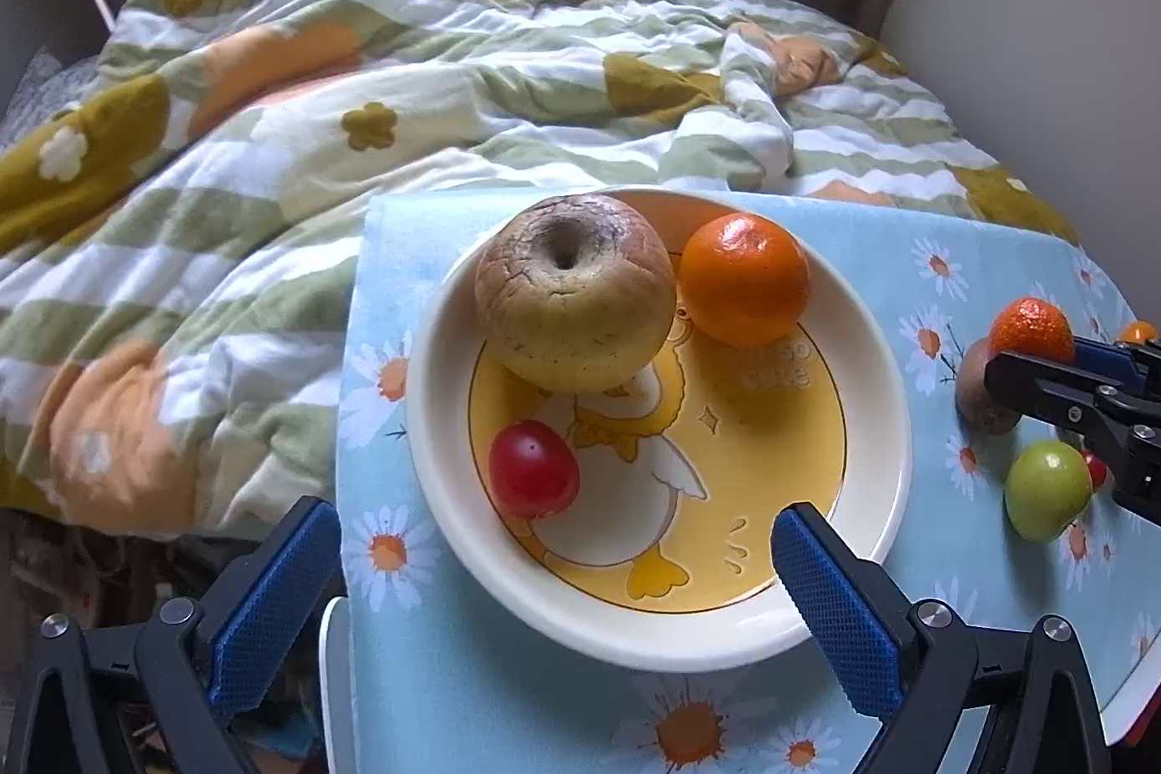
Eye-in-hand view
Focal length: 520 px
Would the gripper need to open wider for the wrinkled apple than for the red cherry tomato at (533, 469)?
yes

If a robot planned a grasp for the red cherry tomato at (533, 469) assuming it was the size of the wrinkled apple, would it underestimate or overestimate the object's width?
overestimate

